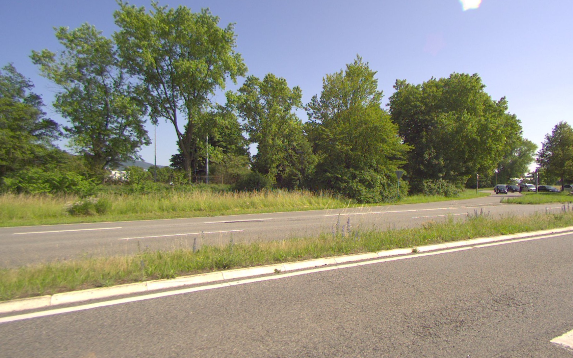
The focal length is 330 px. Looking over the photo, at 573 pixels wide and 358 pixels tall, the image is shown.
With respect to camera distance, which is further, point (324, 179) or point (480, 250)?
point (324, 179)

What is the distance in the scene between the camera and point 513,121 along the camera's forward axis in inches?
2159

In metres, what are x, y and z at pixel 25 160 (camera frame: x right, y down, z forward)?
(-20.60, -1.37, 27.19)

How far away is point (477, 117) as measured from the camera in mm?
41449

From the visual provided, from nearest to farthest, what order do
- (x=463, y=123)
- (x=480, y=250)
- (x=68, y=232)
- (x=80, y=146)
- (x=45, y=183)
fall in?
1. (x=480, y=250)
2. (x=68, y=232)
3. (x=45, y=183)
4. (x=80, y=146)
5. (x=463, y=123)

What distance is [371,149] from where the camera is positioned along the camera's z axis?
2830cm

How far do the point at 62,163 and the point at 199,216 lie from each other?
17.1 metres

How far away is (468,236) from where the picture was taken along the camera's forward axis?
7850mm

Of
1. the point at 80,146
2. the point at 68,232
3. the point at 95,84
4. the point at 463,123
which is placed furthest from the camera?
the point at 463,123

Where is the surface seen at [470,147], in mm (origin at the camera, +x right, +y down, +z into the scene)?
(23182, -3749, 40736)

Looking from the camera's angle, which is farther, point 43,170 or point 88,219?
point 43,170

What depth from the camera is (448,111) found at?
131 feet

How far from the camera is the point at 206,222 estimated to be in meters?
13.3

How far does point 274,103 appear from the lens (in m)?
36.0

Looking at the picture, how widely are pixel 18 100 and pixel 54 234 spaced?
66.8 ft

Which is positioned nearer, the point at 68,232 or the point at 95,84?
the point at 68,232

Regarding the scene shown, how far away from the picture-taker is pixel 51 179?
24139 mm

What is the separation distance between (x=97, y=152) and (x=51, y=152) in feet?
11.4

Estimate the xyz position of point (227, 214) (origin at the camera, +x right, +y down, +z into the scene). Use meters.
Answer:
(-2.93, 1.73, 16.79)

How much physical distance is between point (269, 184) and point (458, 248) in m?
28.3

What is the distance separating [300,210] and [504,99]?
41152 mm

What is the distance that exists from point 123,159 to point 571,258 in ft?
118

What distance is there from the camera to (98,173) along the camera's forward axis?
2765 cm
